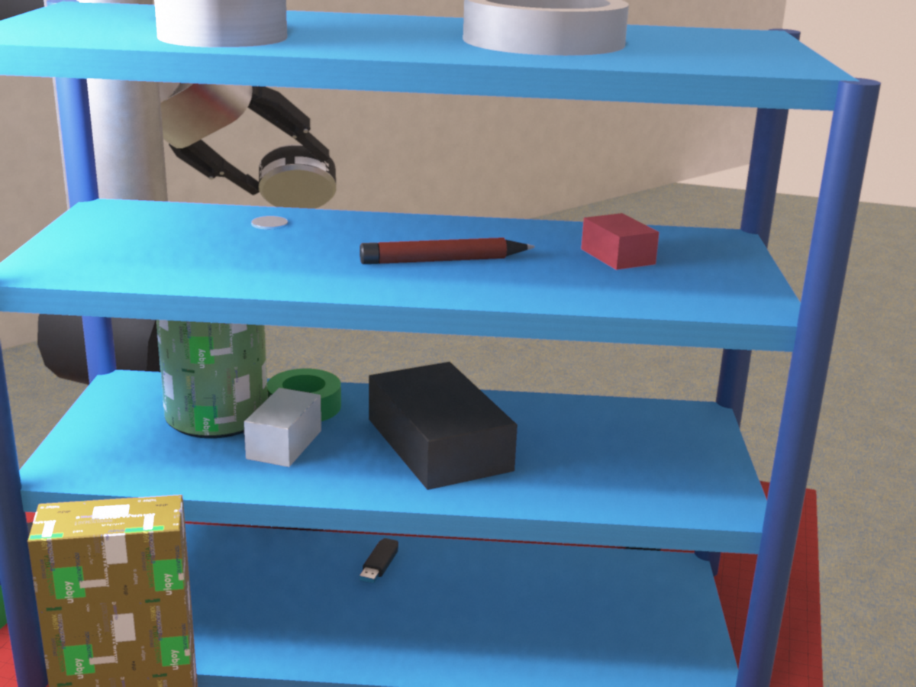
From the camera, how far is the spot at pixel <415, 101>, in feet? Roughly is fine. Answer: 13 feet
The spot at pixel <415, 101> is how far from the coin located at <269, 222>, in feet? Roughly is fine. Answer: 11 feet
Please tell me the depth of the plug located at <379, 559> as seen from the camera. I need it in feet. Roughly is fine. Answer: 3 feet
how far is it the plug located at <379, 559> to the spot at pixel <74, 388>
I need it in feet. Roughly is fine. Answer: 8 feet
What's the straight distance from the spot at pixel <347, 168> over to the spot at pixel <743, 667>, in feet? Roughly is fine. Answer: 11 feet
